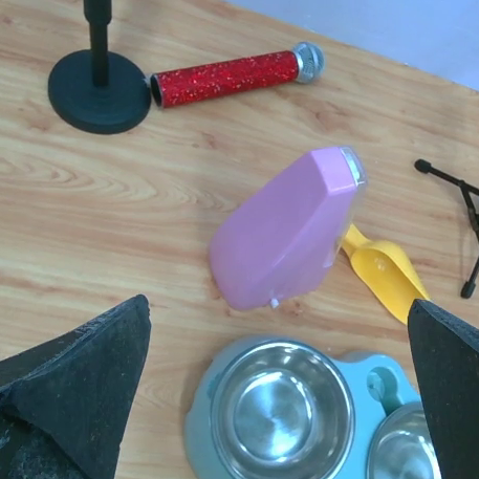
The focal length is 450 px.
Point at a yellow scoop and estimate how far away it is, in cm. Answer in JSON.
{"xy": [377, 257], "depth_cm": 49.9}
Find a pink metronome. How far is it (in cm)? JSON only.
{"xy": [279, 236], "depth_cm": 37.6}
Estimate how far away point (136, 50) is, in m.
0.556
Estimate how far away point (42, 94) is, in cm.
49.5
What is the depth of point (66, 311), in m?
0.422
